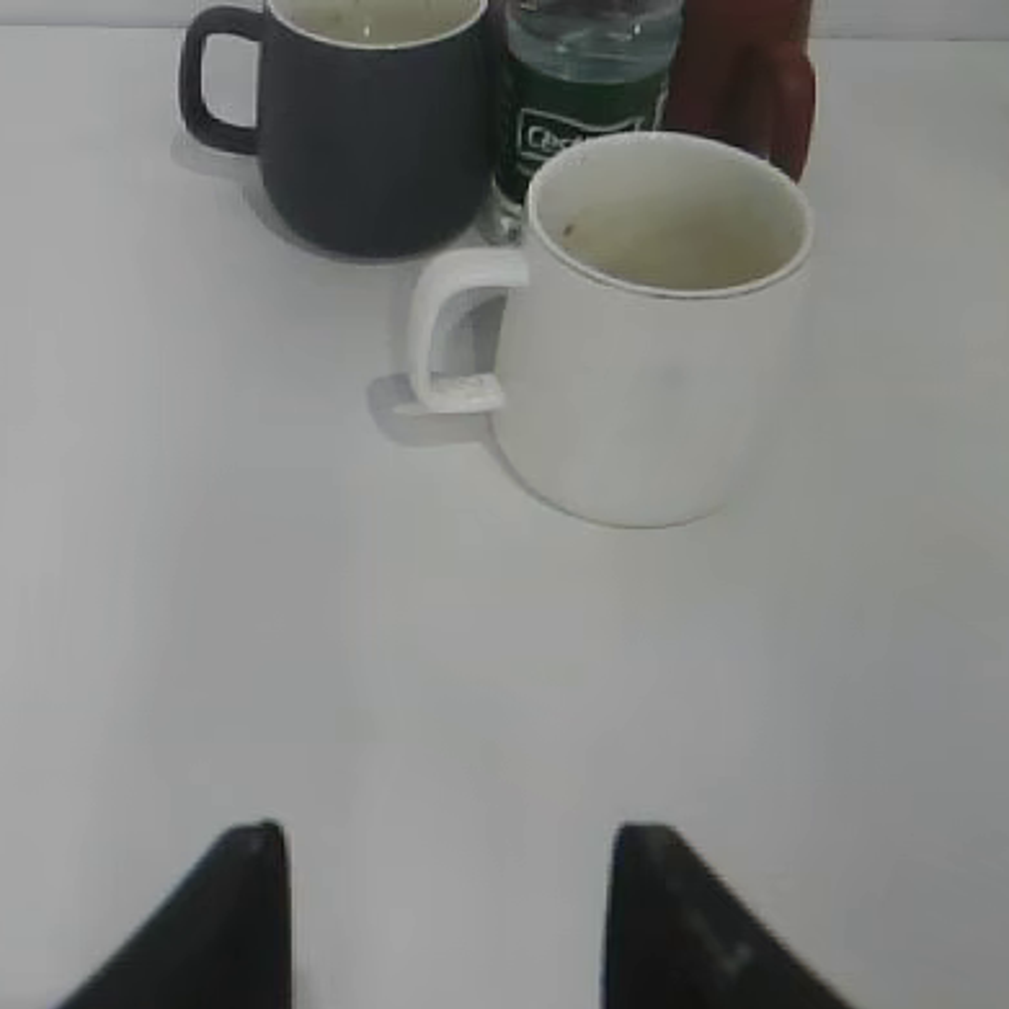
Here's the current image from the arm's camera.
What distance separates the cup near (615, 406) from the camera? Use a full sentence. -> Along the camera's viewing axis, the cup near (615, 406) is 14.3 inches out.
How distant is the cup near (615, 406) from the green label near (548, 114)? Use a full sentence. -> A string stretched from the green label near (548, 114) to the cup near (615, 406) would measure 5.3 inches.
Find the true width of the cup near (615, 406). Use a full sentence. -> Side to side, the width of the cup near (615, 406) is about 3.8 inches.
